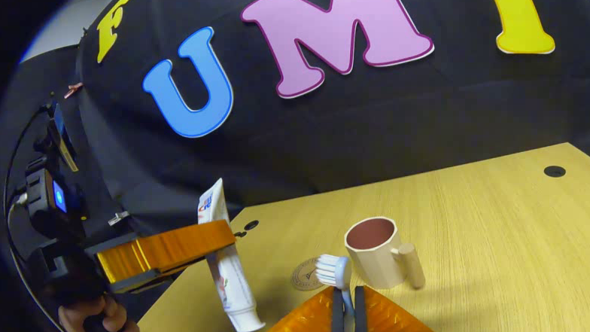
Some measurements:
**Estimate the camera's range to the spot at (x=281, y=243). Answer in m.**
0.561 metres, roughly.

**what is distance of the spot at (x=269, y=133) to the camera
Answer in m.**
0.627 metres.

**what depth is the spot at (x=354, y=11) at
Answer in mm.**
Estimated at 394 millimetres.

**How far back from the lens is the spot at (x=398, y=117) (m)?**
Approximately 0.489 metres.

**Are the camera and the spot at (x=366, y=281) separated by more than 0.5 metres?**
no

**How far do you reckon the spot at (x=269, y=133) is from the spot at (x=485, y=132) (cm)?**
Best guess: 53.1 centimetres.

